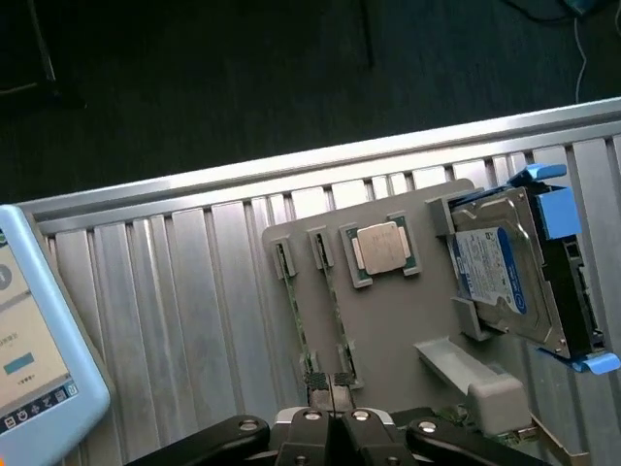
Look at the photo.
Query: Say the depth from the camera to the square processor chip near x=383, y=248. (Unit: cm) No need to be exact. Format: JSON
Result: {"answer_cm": 35}
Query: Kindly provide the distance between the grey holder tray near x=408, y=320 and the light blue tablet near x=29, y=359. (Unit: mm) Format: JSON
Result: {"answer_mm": 343}
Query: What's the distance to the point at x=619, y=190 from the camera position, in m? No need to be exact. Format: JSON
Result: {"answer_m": 0.37}
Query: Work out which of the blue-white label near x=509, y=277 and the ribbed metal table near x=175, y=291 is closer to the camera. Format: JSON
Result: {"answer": "blue-white label"}
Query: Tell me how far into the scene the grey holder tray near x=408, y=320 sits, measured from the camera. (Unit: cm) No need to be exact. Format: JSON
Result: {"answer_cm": 36}
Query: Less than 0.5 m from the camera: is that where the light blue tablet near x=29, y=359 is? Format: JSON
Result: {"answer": true}
